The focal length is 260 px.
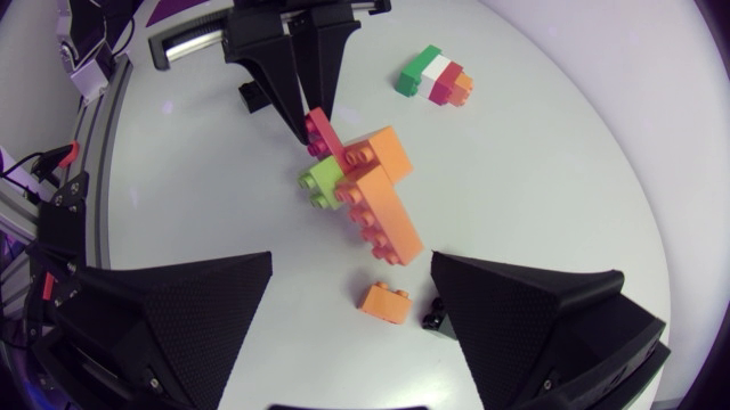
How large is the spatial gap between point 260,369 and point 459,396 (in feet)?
0.543

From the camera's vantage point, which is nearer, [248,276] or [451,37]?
[248,276]

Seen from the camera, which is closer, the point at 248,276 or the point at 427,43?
the point at 248,276

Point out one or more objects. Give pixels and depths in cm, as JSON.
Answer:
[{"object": "orange brick", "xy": [382, 216], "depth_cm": 14.5}]

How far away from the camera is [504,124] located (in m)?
0.295

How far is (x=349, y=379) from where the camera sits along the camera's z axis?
0.161m

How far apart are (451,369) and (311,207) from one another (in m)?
0.186

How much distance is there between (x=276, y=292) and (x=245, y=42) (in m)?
0.175

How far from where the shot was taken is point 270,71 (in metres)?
0.125

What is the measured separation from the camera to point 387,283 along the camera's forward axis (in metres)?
0.199

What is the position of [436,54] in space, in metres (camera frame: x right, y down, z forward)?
(0.107, -0.183, 0.298)

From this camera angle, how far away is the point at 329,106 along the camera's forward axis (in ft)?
0.536

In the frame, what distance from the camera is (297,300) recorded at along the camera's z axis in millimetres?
186

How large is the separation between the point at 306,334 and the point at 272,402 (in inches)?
2.73

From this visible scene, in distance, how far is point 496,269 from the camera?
0.224ft

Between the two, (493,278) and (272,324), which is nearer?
(493,278)

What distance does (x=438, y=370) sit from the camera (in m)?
0.167

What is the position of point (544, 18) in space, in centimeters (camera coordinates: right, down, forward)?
(46.6, -42.7, 40.0)
